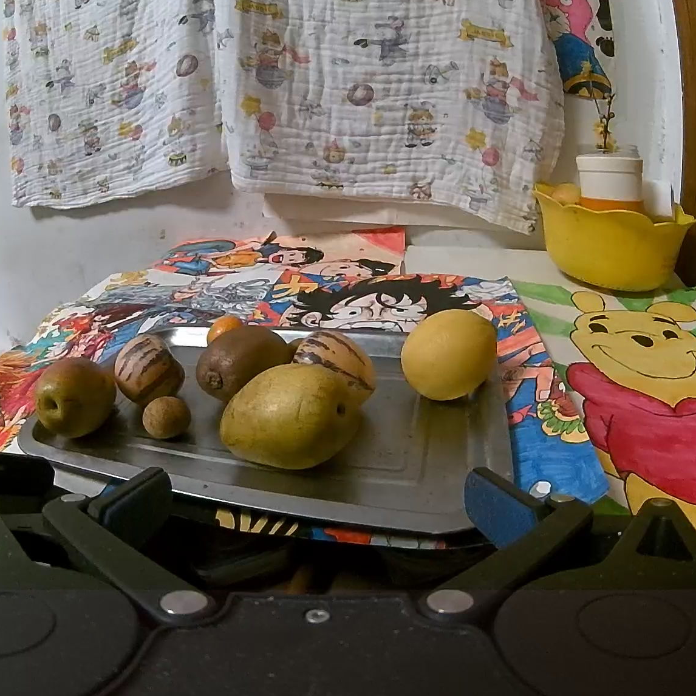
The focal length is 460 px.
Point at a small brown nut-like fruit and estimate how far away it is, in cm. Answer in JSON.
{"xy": [166, 417], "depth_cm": 26.3}
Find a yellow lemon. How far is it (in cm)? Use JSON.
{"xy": [447, 353], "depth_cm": 26.4}
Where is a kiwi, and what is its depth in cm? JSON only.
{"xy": [240, 362], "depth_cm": 28.0}
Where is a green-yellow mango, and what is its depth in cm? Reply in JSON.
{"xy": [291, 416], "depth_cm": 21.1}
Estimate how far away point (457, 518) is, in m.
0.19
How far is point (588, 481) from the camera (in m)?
0.17
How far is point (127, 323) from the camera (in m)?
0.44
